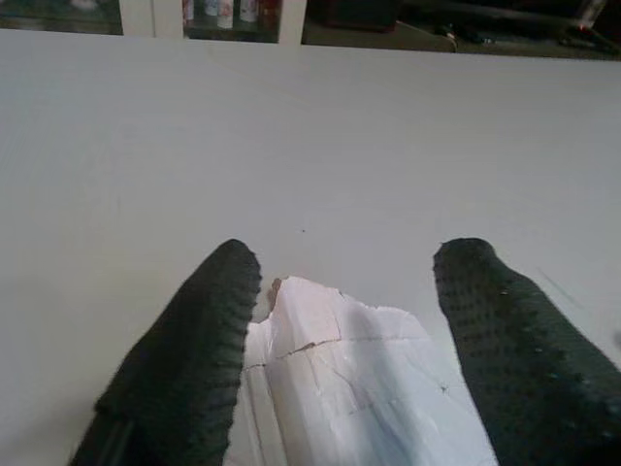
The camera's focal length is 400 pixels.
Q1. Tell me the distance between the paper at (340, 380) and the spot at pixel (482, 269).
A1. Approx. 7.4cm

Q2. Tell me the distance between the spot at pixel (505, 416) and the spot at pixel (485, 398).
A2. Approx. 0.6cm

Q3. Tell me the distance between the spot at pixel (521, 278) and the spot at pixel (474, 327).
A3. Approx. 1.3cm

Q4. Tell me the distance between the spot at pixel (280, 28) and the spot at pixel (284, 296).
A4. Approx. 83.8cm

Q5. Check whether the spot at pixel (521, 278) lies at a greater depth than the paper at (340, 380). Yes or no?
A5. No

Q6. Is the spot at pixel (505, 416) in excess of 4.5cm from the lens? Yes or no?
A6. Yes

